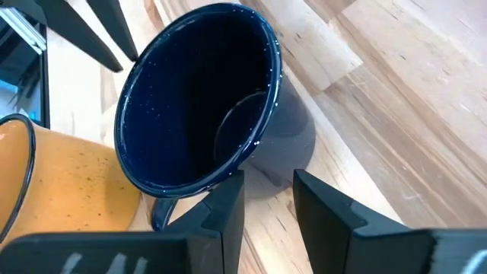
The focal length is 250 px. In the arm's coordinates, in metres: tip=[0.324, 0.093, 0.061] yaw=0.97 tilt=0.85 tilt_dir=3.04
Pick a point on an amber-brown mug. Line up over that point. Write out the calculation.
Amber-brown mug: at (68, 186)
Where the gripper would land: (316, 198)
Gap right in the picture ≈ -0.156 m
Gap up in the picture ≈ 0.008 m
Picture right, in the arm's axes = (cos(yaw), sin(yaw)) = (cos(0.97), sin(0.97)) = (0.565, 0.825)
Picture up, in the arm's axes = (-sin(yaw), cos(yaw)) = (-0.825, 0.565)
Move = gap right * picture right + gap up * picture up = -0.156 * (0.565, 0.825) + 0.008 * (-0.825, 0.565) = (-0.095, -0.124) m
Goal = tip + move = (0.324, 0.093) + (-0.095, -0.124) = (0.229, -0.031) m
Distance to move = sqrt((-0.095)^2 + (-0.124)^2) = 0.156 m
Already lined up (within 0.02 m)? 0.156 >= 0.02, so no
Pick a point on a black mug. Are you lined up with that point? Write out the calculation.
Black mug: at (202, 99)
Where the gripper would land: (316, 198)
Gap right in the picture ≈ -0.058 m
Gap up in the picture ≈ 0.065 m
Picture right, in the arm's axes = (cos(yaw), sin(yaw)) = (cos(0.97), sin(0.97)) = (0.565, 0.825)
Picture up, in the arm's axes = (-sin(yaw), cos(yaw)) = (-0.825, 0.565)
Move = gap right * picture right + gap up * picture up = -0.058 * (0.565, 0.825) + 0.065 * (-0.825, 0.565) = (-0.086, -0.011) m
Goal = tip + move = (0.324, 0.093) + (-0.086, -0.011) = (0.238, 0.082) m
Distance to move = sqrt((-0.086)^2 + (-0.011)^2) = 0.087 m
Lined up (within 0.02 m)? 0.087 >= 0.02, so no
